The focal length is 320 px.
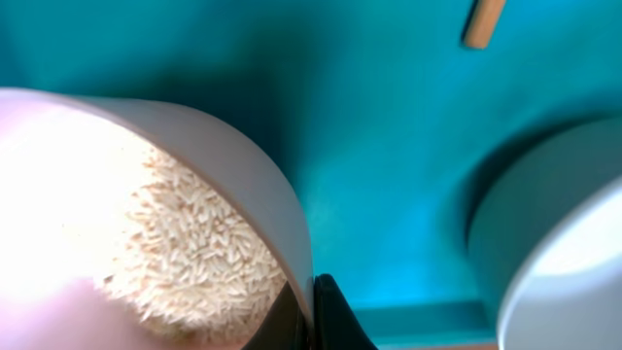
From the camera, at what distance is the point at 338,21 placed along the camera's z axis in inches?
4.20

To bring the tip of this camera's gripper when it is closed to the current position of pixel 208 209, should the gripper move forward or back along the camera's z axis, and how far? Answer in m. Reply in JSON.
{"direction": "forward", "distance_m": 0.021}

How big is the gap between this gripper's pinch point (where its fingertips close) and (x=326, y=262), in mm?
57

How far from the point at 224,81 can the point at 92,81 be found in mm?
47

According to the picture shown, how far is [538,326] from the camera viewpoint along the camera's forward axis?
0.148 metres

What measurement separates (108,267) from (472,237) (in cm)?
15.3

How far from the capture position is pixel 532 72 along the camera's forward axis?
117 mm

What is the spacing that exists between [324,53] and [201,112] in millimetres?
47

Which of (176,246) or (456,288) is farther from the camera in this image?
(456,288)

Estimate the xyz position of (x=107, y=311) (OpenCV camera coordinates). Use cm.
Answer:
(-8.2, 5.4, 12.5)

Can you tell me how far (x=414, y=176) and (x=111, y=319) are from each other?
13.6cm

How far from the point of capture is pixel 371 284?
0.160 meters

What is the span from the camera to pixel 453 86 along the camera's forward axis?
11.8cm

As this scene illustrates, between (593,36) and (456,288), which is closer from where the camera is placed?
(593,36)

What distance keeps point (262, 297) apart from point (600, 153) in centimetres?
12.5

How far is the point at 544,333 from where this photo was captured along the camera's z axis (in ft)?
0.477

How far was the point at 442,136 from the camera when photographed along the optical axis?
0.415ft

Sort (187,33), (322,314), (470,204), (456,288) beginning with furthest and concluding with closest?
(456,288) → (470,204) → (187,33) → (322,314)

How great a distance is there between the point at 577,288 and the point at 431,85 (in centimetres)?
13.6

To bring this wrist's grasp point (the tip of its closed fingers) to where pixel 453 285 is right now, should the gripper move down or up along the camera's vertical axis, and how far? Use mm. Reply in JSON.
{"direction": "down", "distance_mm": 23}

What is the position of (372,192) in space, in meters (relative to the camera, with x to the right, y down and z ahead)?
(0.026, 0.007, 0.136)

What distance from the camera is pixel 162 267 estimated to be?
0.405 ft

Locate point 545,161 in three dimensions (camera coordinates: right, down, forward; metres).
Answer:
(0.085, -0.005, 0.114)

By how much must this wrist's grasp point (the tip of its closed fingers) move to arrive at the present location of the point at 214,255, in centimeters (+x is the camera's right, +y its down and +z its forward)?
(-3.6, -0.4, 2.4)

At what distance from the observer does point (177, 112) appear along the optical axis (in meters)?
0.091

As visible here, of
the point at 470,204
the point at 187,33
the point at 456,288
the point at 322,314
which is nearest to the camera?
the point at 322,314

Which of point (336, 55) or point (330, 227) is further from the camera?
point (330, 227)
